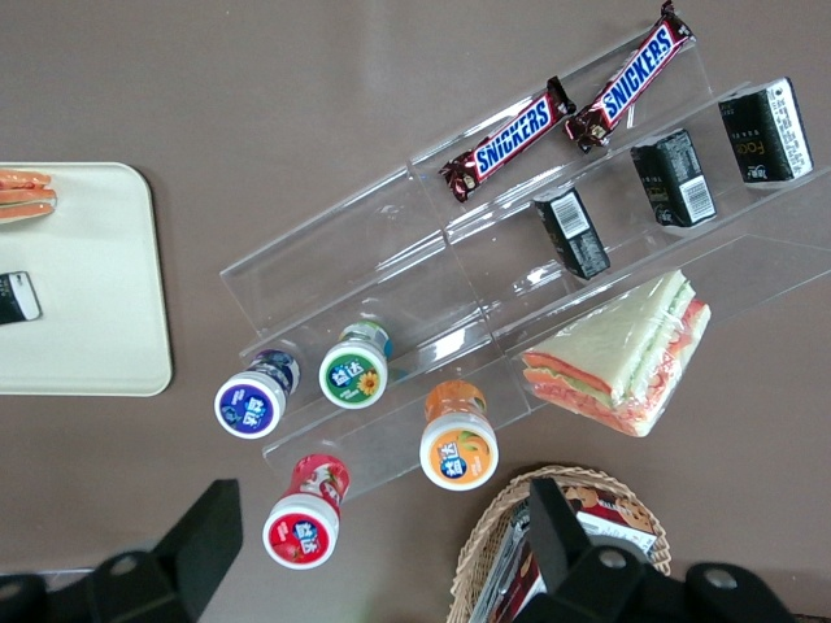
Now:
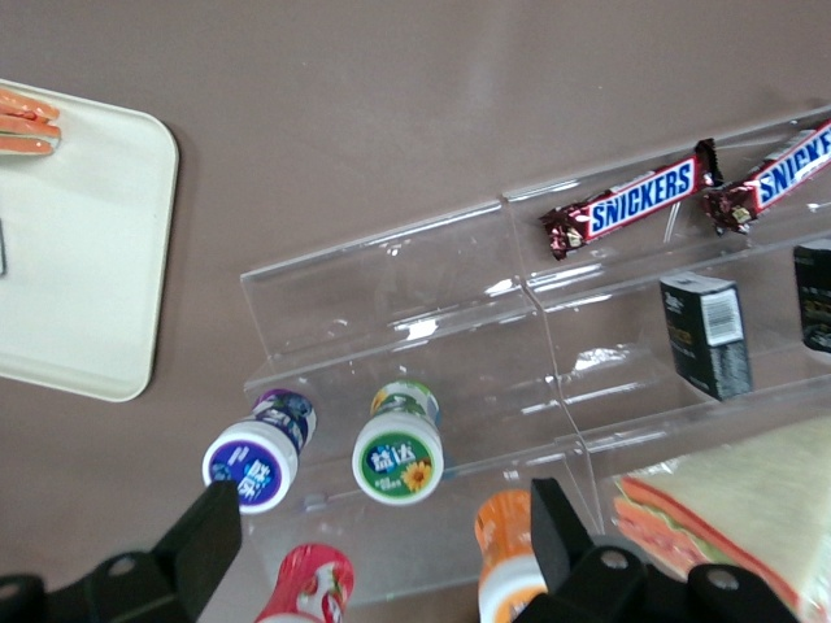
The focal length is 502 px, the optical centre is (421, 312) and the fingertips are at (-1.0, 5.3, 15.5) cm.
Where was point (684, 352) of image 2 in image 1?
[558, 249]
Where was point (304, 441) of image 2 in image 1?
[290, 383]
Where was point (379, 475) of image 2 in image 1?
[341, 389]
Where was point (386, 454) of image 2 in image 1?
[342, 372]
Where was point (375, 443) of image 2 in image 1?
[332, 365]
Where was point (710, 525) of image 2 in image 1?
[570, 364]
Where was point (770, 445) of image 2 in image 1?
[620, 302]
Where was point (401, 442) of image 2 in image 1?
[350, 360]
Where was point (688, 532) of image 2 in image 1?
[562, 375]
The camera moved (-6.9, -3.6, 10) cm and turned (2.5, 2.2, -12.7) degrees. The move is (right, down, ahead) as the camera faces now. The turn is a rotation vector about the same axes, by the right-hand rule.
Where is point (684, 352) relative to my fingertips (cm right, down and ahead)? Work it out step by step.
In image 1: (558, 249)
Lens distortion: small
With the camera's turn undone = (558, 249) rotated by (-2.5, -2.2, 12.7) degrees = (545, 301)
Parallax in x = 545 − 684 = -139 px
Pixels from centre = 545 − 421 = 124 px
Depth = (focal length × move right − pixels from centre × move ahead) / parallax = (502 × (-6.9) − 124 × 10) / (-139) = (-3463.8 − 1240) / (-139) = -4703.8 / (-139) = 33.8 cm
Right of the camera ≈ 17.9 cm
Down from the camera ≈ 2.7 cm
Offset = (right, down, depth) − fingertips = (17.9, 2.7, 33.8) − (-1.0, 5.3, 15.5) = (18.9, -2.6, 18.3) cm
If I closed now, would that point be between the fingertips? no
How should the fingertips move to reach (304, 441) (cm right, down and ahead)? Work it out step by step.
In image 1: (290, 383)
Lens distortion: small
With the camera's turn undone = (290, 383) rotated by (-2.5, -2.2, 12.7) degrees = (253, 373)
Parallax in y = 373 − 441 = -68 px
Pixels from centre = 373 − 312 = 61 px
Depth = (focal length × move down − pixels from centre × move ahead) / parallax = (502 × (-3.6) − 61 × 10) / (-68) = (-1807.2 − 610) / (-68) = -2417.2 / (-68) = 35.5 cm
Right of the camera ≈ -8.3 cm
Down from the camera ≈ 9.3 cm
Offset = (right, down, depth) − fingertips = (-8.3, 9.3, 35.5) − (-1.0, 5.3, 15.5) = (-7.3, 4.0, 20.0) cm
If I closed now, would that point be between the fingertips? no
